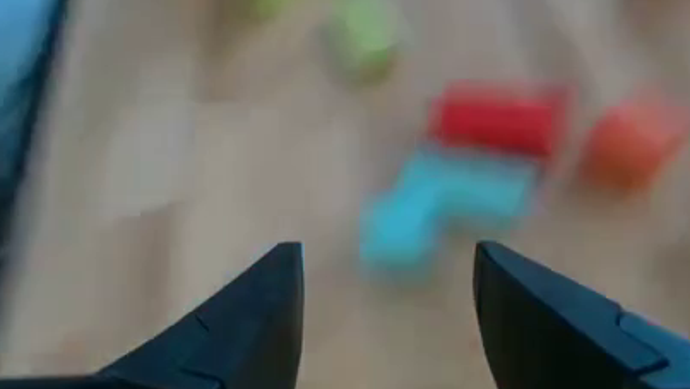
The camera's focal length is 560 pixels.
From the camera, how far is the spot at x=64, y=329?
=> 0.284 m
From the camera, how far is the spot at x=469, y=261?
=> 0.260 m
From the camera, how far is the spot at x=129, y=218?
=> 0.309 m
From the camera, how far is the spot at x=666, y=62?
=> 0.290 m
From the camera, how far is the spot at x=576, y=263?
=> 0.250 m
